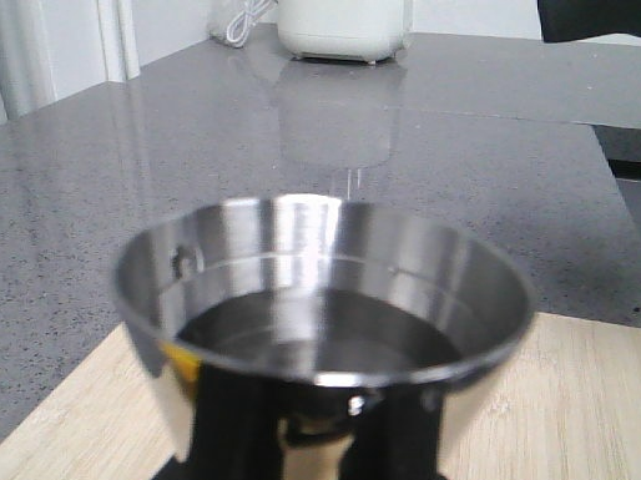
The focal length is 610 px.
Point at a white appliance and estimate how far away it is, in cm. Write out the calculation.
Location: (343, 30)
Edge pixels: (278, 31), (409, 31)
Size in the image = 409 − 278 = 131 px
True size ≈ 20.7 cm
Depth = focal length × true size ÷ size in the image = 610 × 20.7 ÷ 131 = 96.4 cm
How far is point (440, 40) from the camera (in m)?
1.18
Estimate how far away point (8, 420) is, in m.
0.29
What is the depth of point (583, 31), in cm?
27.7
